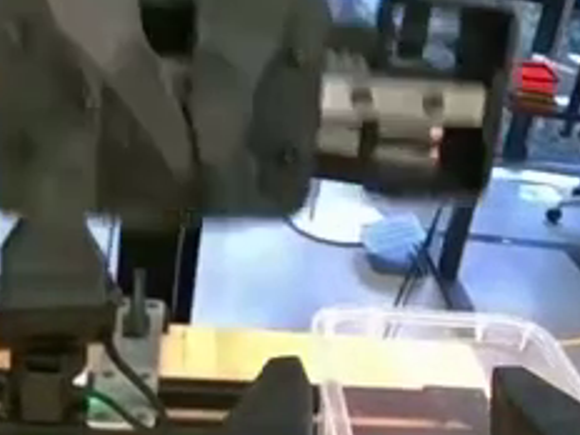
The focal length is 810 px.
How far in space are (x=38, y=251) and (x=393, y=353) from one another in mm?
274

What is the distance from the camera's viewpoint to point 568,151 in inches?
144.07

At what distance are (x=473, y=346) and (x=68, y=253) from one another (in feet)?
1.019

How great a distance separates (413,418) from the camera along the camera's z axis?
689 millimetres

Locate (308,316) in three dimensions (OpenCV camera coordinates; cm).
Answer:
(6.4, 30.2, 247.1)

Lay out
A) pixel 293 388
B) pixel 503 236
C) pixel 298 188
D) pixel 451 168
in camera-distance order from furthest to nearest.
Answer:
1. pixel 503 236
2. pixel 451 168
3. pixel 298 188
4. pixel 293 388

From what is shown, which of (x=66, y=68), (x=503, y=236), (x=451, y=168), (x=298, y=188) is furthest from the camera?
(x=503, y=236)

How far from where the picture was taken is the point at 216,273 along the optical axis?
2638 millimetres

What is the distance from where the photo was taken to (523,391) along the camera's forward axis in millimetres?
93

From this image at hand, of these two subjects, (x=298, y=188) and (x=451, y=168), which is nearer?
(x=298, y=188)

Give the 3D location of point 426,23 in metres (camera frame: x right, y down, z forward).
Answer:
(0.036, -0.051, 0.213)

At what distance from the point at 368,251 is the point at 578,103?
3.141 ft

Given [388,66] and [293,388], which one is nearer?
[293,388]

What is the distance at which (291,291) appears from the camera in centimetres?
260.3

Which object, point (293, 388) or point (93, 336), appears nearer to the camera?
point (293, 388)

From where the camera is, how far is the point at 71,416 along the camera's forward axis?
0.648 m

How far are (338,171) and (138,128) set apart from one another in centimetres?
8.8

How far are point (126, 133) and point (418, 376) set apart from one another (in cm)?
54.8

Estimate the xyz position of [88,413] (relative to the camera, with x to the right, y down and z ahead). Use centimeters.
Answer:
(-15.8, 15.7, 65.7)

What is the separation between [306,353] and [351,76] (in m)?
0.611

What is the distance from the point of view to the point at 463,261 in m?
2.978

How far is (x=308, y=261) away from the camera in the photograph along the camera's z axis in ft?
9.193

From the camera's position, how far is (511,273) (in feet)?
9.707
